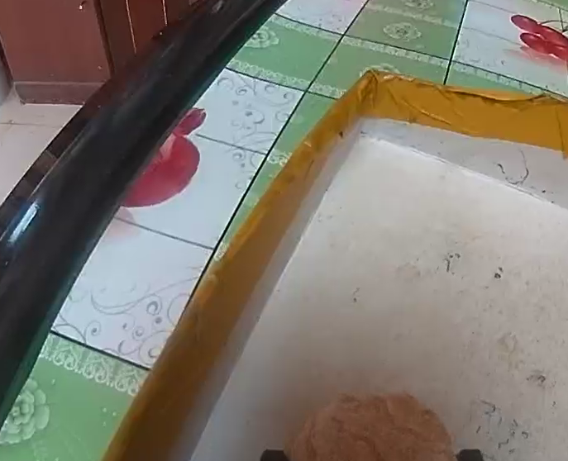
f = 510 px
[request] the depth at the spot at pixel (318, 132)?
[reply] around 158 millimeters
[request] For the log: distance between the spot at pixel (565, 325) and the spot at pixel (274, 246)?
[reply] around 98 millimeters
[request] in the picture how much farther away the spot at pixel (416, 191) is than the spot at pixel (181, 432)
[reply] around 67 millimeters
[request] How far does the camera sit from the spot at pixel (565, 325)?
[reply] around 146 millimeters
